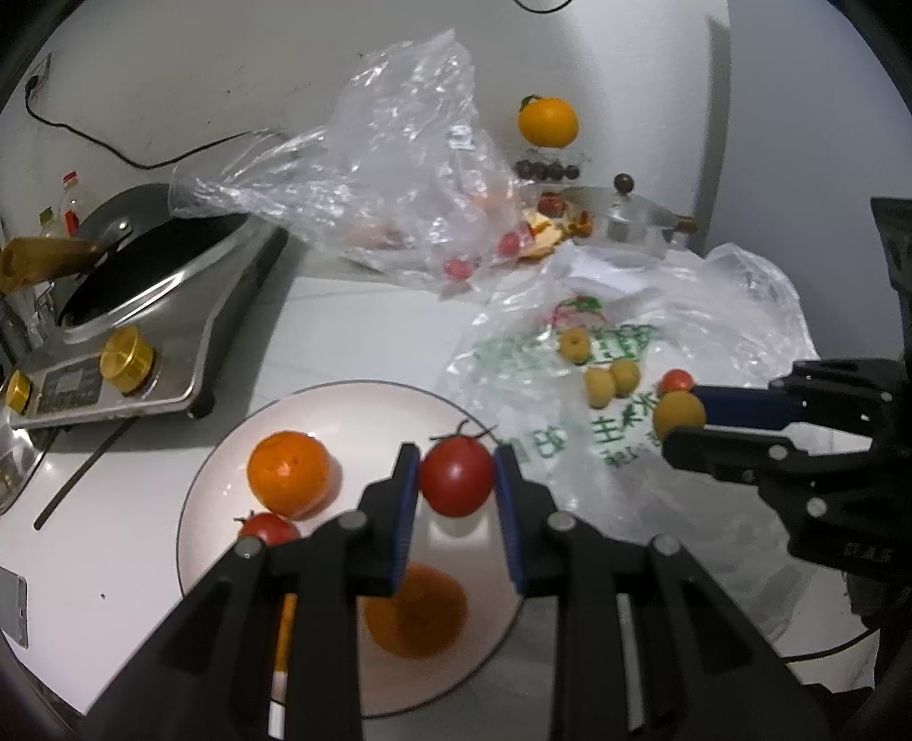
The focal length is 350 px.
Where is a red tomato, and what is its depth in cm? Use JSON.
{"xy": [457, 476], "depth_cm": 10.5}
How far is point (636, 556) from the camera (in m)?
0.07
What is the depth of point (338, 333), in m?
0.29
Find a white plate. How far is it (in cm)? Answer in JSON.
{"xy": [348, 411], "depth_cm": 19.8}
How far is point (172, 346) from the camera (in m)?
0.17
